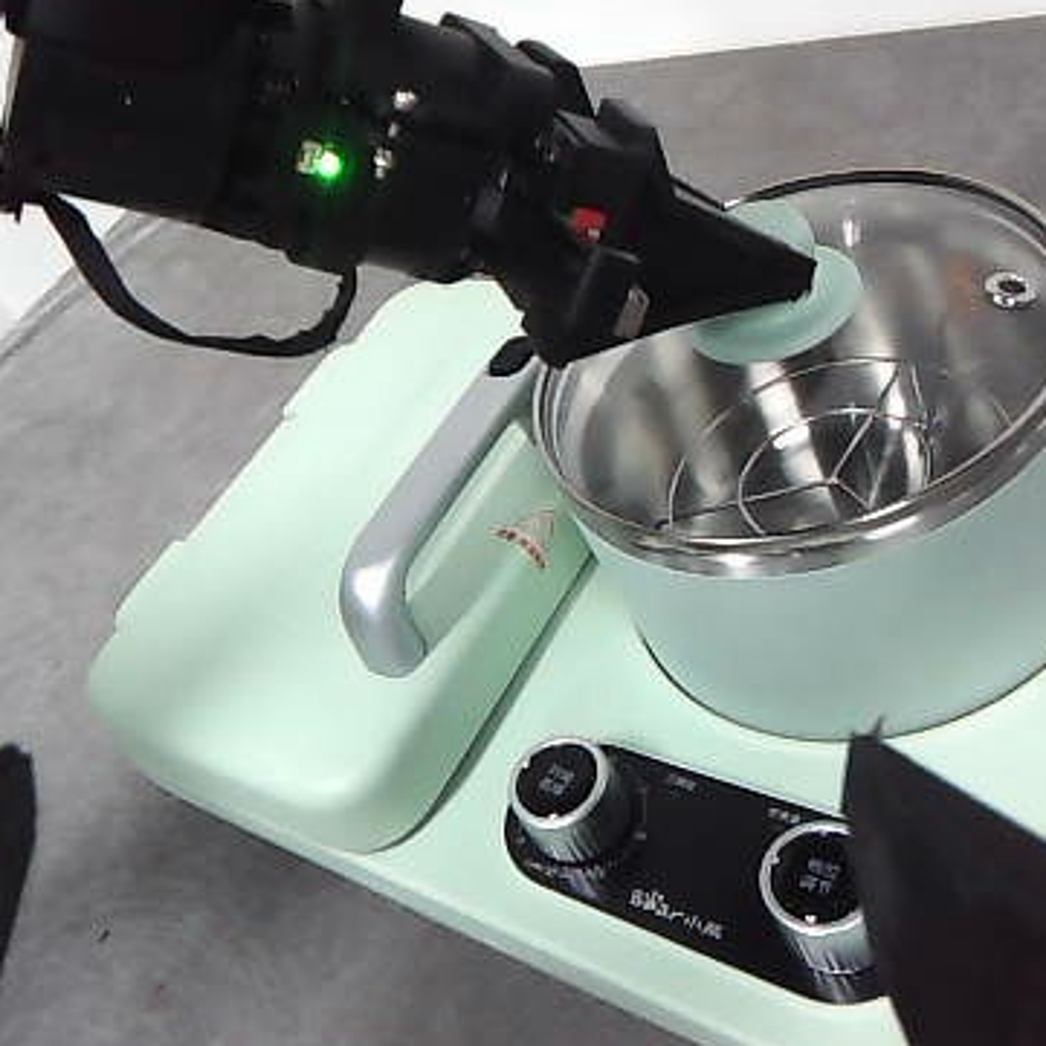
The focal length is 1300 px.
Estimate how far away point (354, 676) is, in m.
0.447
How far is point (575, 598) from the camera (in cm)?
47.4
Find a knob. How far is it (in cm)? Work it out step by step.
Position in the image: (572, 801)
Edges: (543, 744), (599, 856)
Span in pixels = sqrt((599 - 543)^2 + (856 - 744)^2) = 125 px
Actual span ≈ 3.7 cm
Depth = focal length * actual span / span in pixels = 1300 * 3.7 / 125 = 38.5 cm
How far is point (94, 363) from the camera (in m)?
0.901
